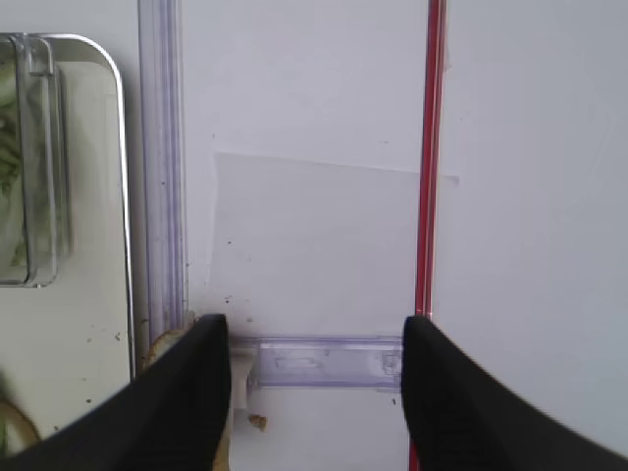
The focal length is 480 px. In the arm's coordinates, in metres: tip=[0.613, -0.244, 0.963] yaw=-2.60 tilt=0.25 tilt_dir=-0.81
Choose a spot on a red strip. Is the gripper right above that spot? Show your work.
Red strip: at (435, 54)
Where the gripper would land: (330, 230)
Error right in the image ≈ 0.063 m
Error up in the image ≈ 0.110 m
Image right, in the arm's axes = (cos(yaw), sin(yaw)) = (cos(-2.60), sin(-2.60)) = (-0.857, -0.516)
Image up, in the arm's axes = (-sin(yaw), cos(yaw)) = (0.516, -0.857)
Move = error right * image right + error up * image up = 0.063 * (-0.857, -0.516) + 0.110 * (0.516, -0.857) = (0.003, -0.127) m
Goal = tip + move = (0.613, -0.244) + (0.003, -0.127) = (0.616, -0.371) m
Distance to move = sqrt(0.003^2 + (-0.127)^2) = 0.127 m
Lined up (within 0.02 m)? 0.127 >= 0.02, so no
